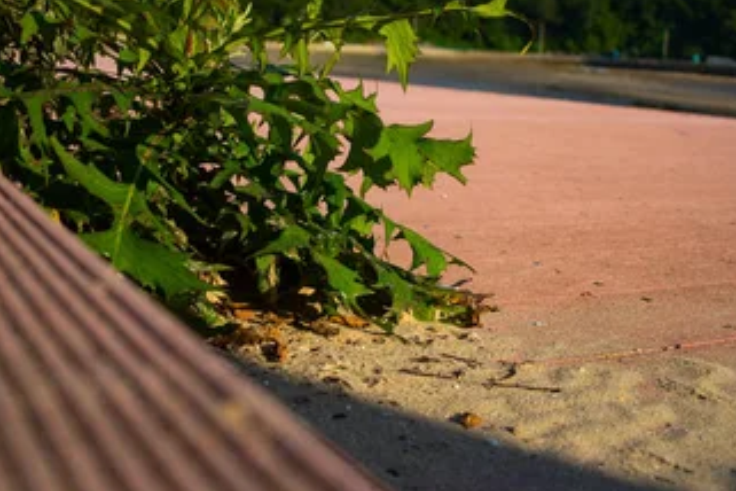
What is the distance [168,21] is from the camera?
279 centimetres

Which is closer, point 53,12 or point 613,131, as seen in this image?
point 53,12

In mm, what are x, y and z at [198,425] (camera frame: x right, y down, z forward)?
(-160, 169, 968)

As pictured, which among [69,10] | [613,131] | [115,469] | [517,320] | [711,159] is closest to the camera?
[115,469]

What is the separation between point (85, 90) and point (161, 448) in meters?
2.02

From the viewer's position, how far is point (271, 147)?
119 inches

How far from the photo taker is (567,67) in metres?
66.4

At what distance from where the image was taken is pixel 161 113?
2999 mm

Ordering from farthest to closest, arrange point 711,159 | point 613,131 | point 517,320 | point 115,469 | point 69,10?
point 613,131 > point 711,159 > point 517,320 > point 69,10 > point 115,469

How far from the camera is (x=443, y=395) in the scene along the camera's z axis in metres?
2.71

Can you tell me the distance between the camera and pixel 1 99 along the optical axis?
2915 mm

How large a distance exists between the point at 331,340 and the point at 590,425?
0.86 meters

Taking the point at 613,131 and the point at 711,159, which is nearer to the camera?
the point at 711,159

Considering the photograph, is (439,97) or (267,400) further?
(439,97)

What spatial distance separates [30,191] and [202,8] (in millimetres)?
734

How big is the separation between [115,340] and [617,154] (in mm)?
8101

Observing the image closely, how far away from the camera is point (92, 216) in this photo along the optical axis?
2.81 meters

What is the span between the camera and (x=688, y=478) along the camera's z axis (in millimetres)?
2274

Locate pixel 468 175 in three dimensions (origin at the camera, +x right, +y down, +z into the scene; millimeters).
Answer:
(679, -470, 6859)

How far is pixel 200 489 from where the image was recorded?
0.87 meters

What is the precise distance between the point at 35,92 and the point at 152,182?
1.26 feet

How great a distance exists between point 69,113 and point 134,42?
35 centimetres

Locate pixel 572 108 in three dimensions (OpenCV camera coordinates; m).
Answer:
(3.31, -2.22, 16.53)
